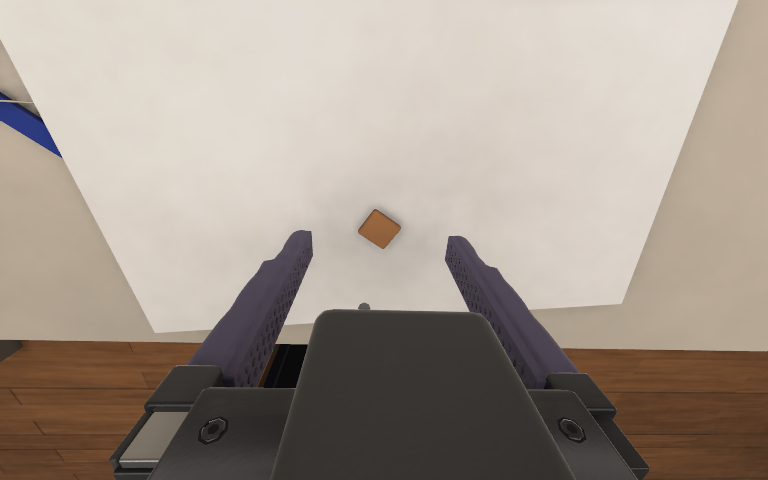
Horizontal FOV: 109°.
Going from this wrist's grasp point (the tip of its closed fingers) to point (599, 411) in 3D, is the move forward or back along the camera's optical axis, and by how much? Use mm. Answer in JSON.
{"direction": "back", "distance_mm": 101}

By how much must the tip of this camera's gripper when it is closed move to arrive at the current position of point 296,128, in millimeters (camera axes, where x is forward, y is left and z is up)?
(2, 52, 72)

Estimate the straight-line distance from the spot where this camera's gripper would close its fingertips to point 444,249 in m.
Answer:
0.063

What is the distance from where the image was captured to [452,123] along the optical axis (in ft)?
0.566

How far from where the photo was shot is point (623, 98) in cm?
17.0

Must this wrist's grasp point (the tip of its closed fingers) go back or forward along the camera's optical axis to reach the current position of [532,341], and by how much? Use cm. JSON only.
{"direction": "back", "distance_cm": 8.0}

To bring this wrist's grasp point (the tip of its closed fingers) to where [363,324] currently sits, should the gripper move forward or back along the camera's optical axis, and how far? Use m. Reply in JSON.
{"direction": "back", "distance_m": 0.123}

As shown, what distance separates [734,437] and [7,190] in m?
3.021

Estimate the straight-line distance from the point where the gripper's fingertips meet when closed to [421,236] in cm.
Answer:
4.7

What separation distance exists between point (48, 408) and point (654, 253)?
2.334 m

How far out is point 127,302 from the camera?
235mm

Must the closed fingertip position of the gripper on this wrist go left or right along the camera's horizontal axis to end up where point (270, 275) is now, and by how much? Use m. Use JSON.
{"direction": "left", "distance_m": 0.045}

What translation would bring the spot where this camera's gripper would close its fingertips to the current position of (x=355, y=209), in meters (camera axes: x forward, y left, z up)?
(0.026, 0.018, 0.025)

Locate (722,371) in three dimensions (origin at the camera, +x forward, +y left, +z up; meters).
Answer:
(1.403, -1.710, -0.664)

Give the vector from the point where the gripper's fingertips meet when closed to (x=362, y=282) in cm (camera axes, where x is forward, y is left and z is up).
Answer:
(5.1, 1.5, -3.0)

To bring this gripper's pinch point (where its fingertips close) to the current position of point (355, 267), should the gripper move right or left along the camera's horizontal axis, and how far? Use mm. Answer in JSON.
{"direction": "left", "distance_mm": 20}

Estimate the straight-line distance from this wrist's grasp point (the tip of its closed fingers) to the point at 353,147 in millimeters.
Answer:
65

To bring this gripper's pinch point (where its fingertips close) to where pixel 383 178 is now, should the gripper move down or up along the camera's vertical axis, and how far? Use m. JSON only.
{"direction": "up", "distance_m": 0.045}

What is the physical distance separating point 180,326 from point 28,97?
7.00 inches

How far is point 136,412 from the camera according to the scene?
139.5cm
